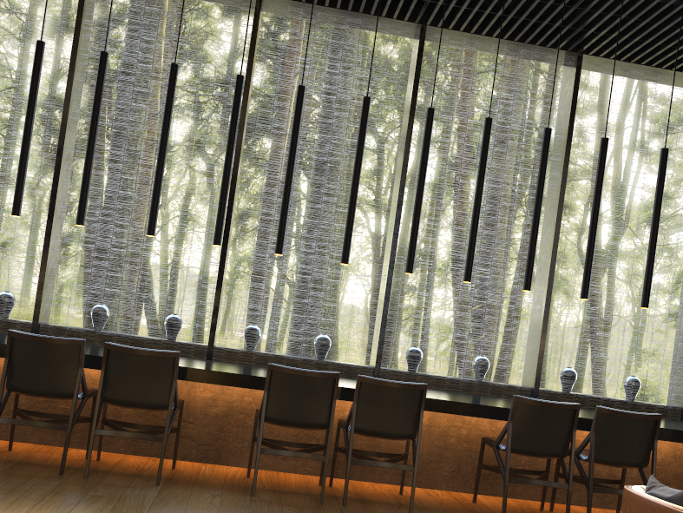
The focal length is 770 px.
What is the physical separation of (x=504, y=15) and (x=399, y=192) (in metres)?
1.76

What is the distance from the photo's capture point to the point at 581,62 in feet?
23.9

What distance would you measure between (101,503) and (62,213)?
11.1 feet

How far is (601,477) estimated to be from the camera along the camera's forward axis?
19.0ft

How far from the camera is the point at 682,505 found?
2919 millimetres

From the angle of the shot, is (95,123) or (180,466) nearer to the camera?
(180,466)

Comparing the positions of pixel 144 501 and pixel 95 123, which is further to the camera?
pixel 95 123

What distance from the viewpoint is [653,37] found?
22.1ft

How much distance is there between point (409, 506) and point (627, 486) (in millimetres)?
1995

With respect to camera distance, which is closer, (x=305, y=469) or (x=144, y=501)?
(x=144, y=501)

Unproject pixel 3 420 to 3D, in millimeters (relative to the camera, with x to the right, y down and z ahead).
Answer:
(-2042, 992, 4599)

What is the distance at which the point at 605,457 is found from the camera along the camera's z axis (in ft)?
16.6

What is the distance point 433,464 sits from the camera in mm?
5650

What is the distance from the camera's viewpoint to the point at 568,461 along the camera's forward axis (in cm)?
576

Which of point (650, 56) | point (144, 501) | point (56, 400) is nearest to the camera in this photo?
point (144, 501)

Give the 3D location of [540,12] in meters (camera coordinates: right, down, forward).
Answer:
(1.66, -2.02, 6.56)

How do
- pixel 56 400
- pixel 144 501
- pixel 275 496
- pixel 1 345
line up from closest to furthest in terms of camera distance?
pixel 144 501, pixel 275 496, pixel 1 345, pixel 56 400

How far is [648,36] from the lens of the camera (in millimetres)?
6787

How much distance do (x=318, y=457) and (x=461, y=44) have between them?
13.9 ft

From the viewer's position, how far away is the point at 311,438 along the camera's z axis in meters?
5.57

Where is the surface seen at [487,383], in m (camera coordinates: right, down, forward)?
(1.35, 1.17, 7.03)

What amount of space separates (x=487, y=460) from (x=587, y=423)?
0.79 meters

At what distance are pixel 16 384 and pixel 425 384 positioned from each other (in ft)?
8.37
